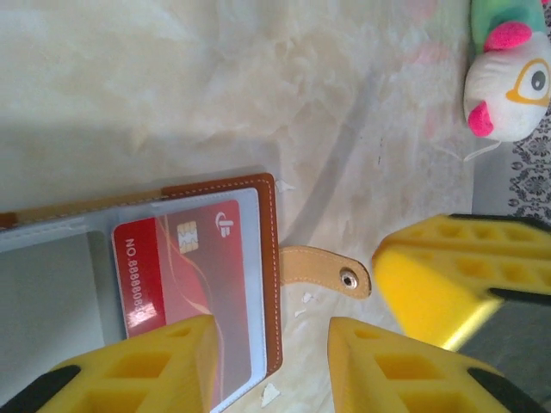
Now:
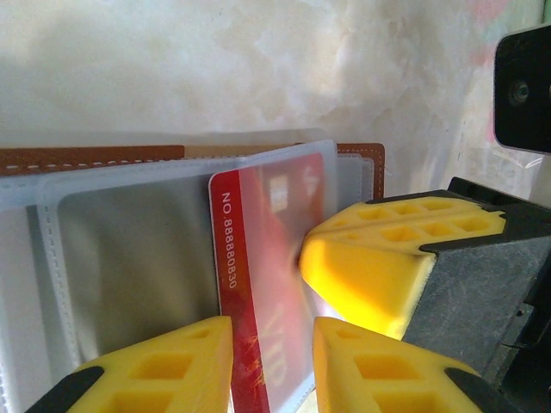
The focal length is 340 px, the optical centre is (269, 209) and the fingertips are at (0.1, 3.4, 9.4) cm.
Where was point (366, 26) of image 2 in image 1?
[246, 50]
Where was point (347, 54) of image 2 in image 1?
[225, 80]
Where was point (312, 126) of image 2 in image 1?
[188, 154]
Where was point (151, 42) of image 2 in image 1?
out of view
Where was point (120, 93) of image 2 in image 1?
out of view
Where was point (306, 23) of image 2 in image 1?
[170, 58]
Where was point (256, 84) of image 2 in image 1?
[110, 123]
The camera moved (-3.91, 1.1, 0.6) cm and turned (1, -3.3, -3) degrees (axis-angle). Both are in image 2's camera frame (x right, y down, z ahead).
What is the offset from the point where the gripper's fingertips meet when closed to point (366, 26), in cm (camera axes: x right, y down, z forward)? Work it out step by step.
In image 1: (246, 50)
Lens distortion: small
With the camera's turn undone = (246, 50) rotated by (-1, 3.3, 3) degrees = (274, 57)
Parallax in x = 274 - 366 = -92 px
Pixels from centre = 274 - 269 = 5 px
Depth = (focal length · move right - pixels from centre · move ahead) / parallax = (340 · (-3.91) - 5 · 0.6) / (-92) = (-1329.4 - 3) / (-92) = -1332.4 / (-92) = 14.5 cm
Right of the camera = (x - centre x) · depth / focal length = (366 - 269) · 14.5 / 340 = 4.1 cm
Down from the camera = (y - centre y) · depth / focal length = (26 - 209) · 14.5 / 340 = -7.8 cm
From the fingertips = (right, down, depth) - fingertips = (4.1, -7.8, 14.5) - (0.1, 3.4, 9.4) = (4.0, -11.2, 5.1) cm
Between the fingers? no
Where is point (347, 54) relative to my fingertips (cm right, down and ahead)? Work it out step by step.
In image 1: (225, 80)
Lens distortion: small
With the camera's turn undone = (225, 80) rotated by (-1, 3.3, 3) degrees = (252, 86)
Parallax in x = 252 - 347 = -95 px
Pixels from centre = 252 - 269 = -17 px
Depth = (focal length · move right - pixels from centre · move ahead) / parallax = (340 · (-3.91) - (-17) · 0.6) / (-95) = (-1329.4 - (-10.2)) / (-95) = -1319.2 / (-95) = 13.9 cm
Right of the camera = (x - centre x) · depth / focal length = (347 - 269) · 13.9 / 340 = 3.2 cm
Down from the camera = (y - centre y) · depth / focal length = (54 - 209) · 13.9 / 340 = -6.3 cm
From the fingertips = (right, down, depth) - fingertips = (3.2, -6.3, 13.9) - (0.1, 3.4, 9.4) = (3.1, -9.7, 4.5) cm
Between the fingers? no
